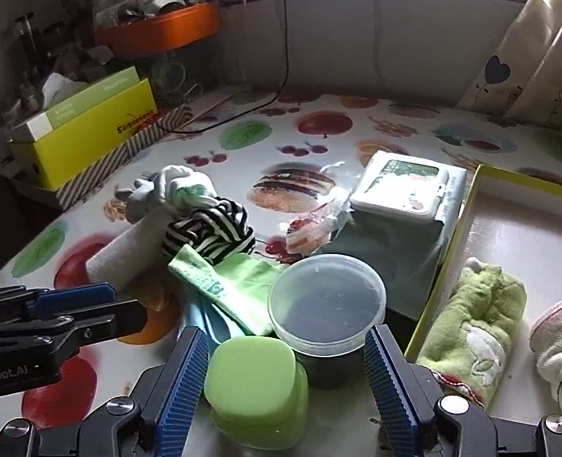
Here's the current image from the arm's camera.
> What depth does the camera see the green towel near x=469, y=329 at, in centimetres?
Approximately 19.7 centimetres.
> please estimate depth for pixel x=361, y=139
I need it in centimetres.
Approximately 49.3 centimetres.
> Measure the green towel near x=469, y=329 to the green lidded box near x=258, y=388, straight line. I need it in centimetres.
Approximately 13.1 centimetres.
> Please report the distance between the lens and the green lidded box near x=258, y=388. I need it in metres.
Approximately 0.170 metres.
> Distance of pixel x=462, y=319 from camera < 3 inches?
No.
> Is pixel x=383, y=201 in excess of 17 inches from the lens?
No.
